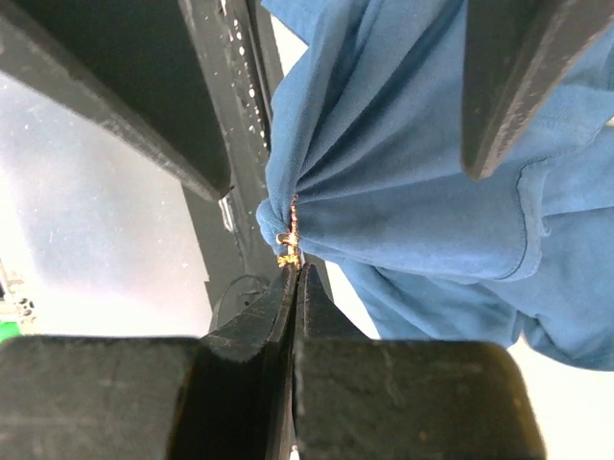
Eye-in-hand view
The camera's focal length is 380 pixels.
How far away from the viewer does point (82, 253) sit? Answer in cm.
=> 51.7 cm
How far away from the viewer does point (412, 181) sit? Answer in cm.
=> 16.7 cm
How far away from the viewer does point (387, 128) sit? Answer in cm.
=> 15.8 cm
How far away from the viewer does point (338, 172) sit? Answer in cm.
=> 15.5 cm
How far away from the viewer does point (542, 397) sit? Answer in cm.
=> 31.5 cm
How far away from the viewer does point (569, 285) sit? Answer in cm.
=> 27.3 cm
